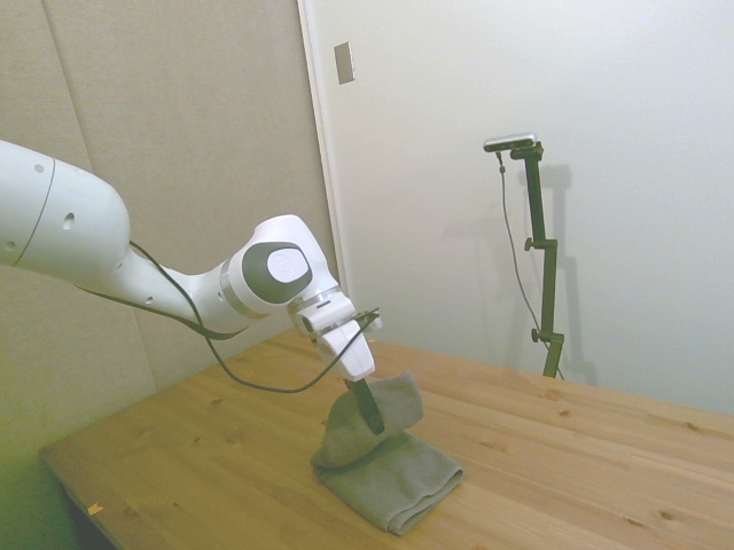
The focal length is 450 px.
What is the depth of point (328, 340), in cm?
58.9
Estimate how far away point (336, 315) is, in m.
0.601
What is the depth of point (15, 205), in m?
0.381
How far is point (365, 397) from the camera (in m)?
0.666
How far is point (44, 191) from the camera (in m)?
0.395
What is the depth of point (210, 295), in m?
0.598
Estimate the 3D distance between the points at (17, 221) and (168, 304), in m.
0.219
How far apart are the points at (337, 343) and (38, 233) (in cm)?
33.9
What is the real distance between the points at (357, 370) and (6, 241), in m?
0.387
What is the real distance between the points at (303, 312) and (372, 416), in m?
0.188
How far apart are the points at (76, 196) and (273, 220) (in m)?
0.269
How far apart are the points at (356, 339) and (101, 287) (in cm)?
30.1
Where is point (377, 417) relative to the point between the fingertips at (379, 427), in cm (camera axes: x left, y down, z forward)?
0.2, -1.8, -0.8
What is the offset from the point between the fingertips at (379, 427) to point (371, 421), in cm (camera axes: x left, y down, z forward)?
1.2, -1.4, -1.1
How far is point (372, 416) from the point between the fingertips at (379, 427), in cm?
2.6
